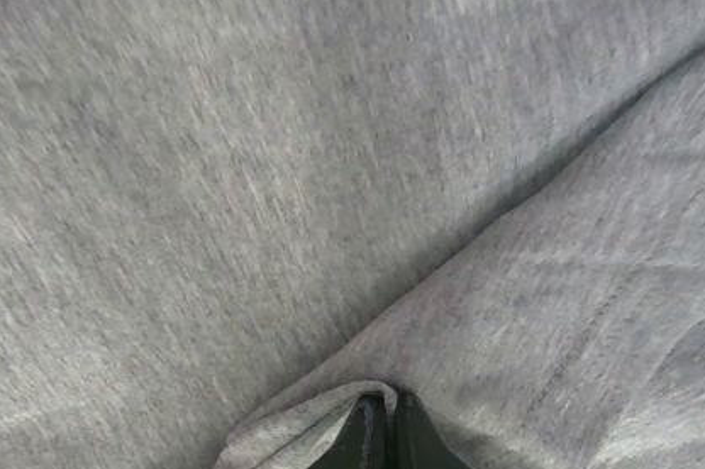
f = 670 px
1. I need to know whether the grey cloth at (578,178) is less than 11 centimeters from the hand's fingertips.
yes
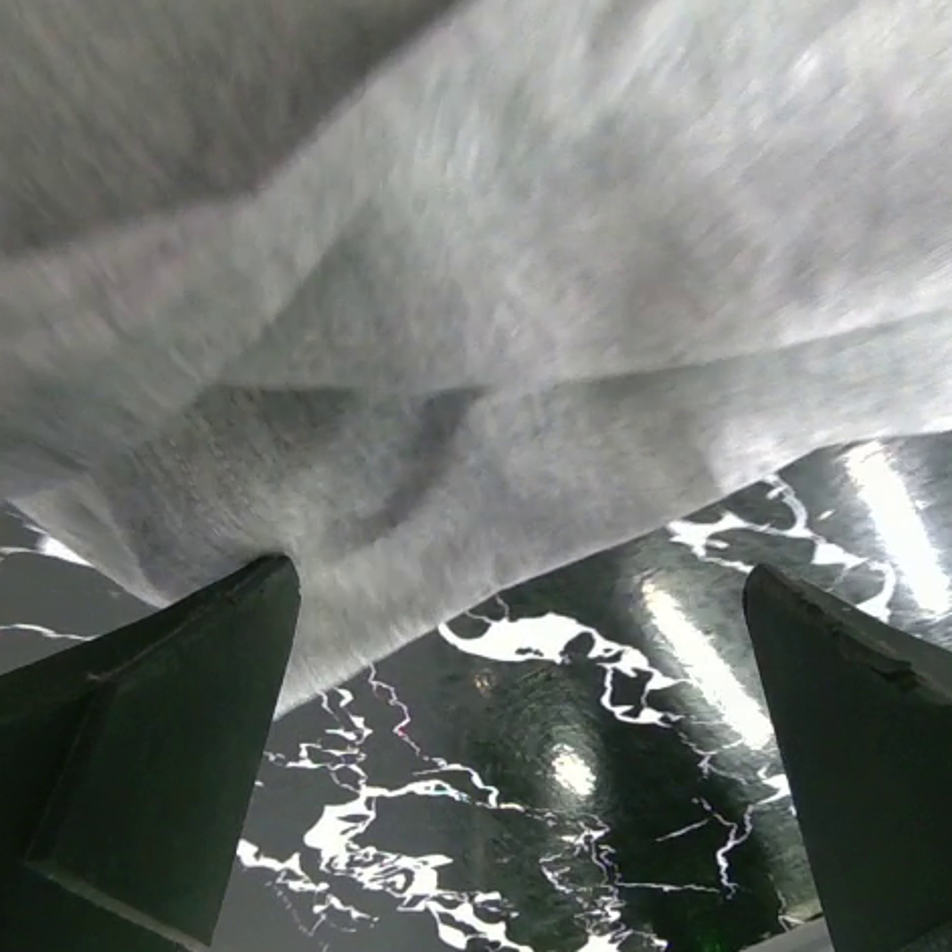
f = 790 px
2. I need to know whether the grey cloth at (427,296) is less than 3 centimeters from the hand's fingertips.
no
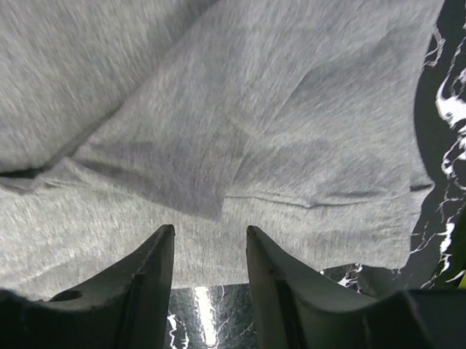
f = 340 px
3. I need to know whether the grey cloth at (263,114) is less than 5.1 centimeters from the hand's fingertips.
no
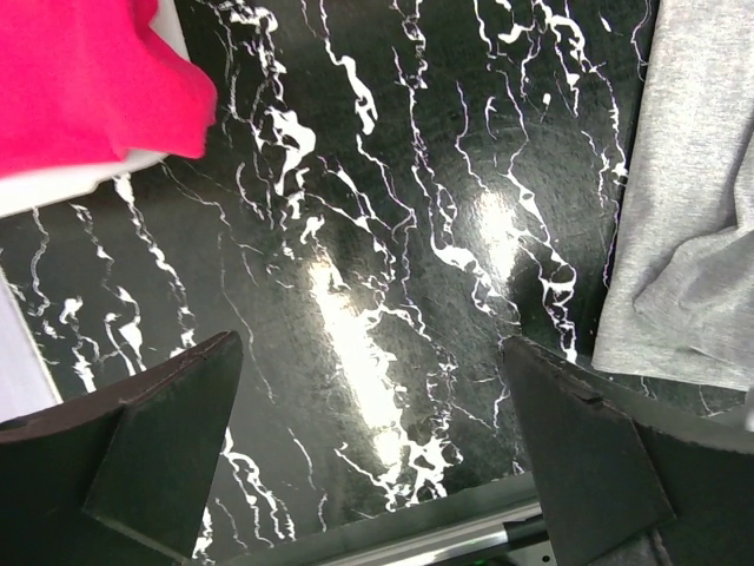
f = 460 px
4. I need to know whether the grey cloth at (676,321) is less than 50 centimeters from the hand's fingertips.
yes
